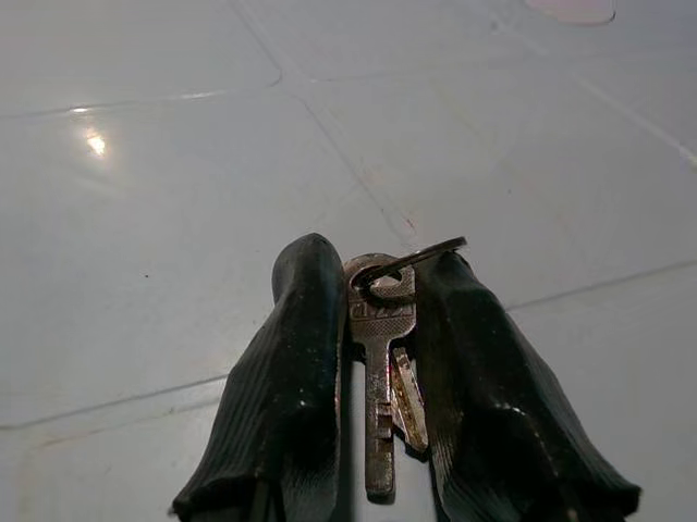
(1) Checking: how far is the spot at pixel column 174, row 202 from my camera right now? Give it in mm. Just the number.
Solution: 125
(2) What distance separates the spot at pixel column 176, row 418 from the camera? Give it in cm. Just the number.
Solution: 8.8
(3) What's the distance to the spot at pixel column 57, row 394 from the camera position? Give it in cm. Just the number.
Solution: 9.1
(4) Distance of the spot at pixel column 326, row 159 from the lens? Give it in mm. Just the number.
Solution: 140
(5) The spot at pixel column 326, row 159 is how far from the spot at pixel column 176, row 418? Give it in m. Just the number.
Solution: 0.086
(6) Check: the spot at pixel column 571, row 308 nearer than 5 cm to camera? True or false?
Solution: False
